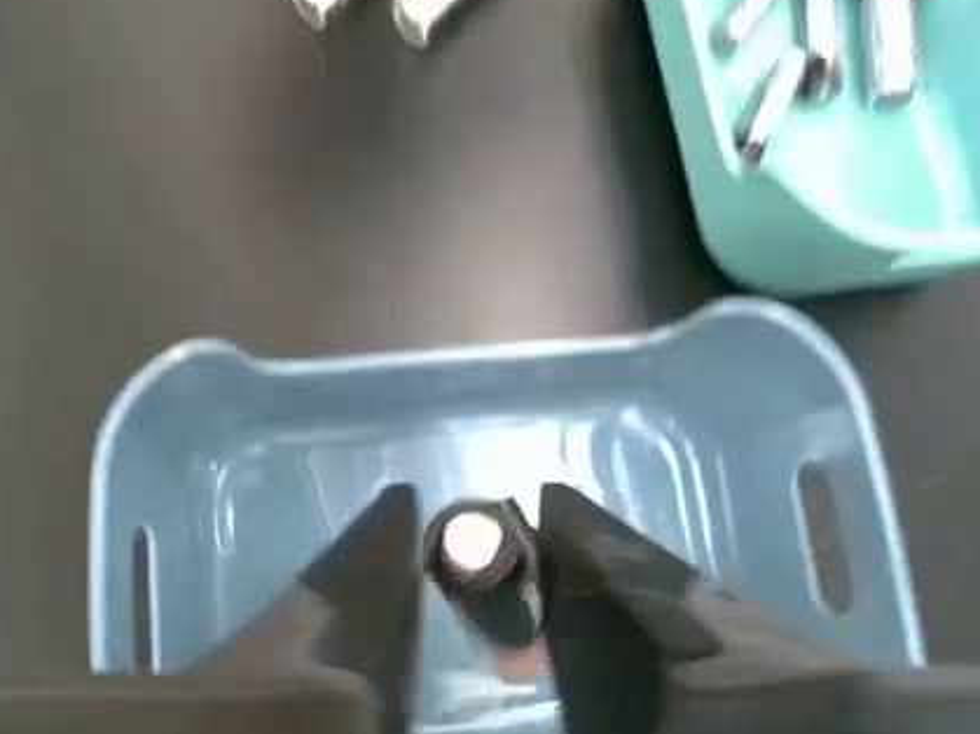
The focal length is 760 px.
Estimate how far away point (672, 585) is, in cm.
7.2
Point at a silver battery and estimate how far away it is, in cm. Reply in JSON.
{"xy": [419, 1], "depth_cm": 23.4}
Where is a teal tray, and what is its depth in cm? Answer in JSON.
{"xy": [913, 190], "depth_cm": 22.4}
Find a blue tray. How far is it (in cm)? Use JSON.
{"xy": [674, 419], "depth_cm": 20.3}
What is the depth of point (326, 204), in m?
0.23
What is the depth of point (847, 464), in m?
0.15
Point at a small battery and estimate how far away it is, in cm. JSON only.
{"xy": [887, 22], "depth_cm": 23.0}
